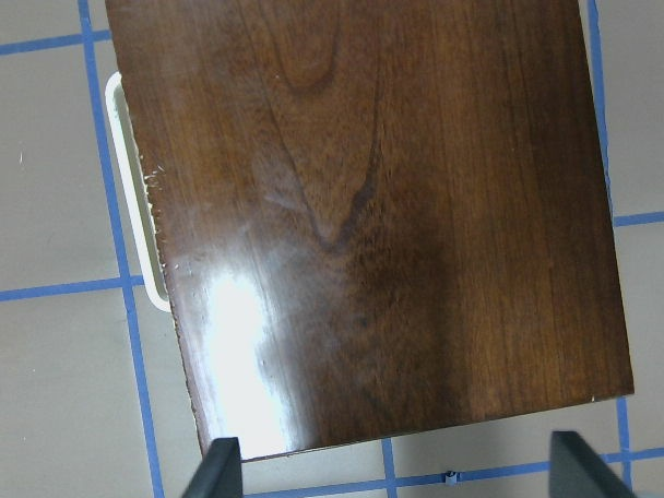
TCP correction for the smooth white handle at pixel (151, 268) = Left by 0.166 m / up by 0.029 m.
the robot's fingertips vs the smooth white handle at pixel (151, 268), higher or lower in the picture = Lower.
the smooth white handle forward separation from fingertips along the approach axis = 0.226 m.
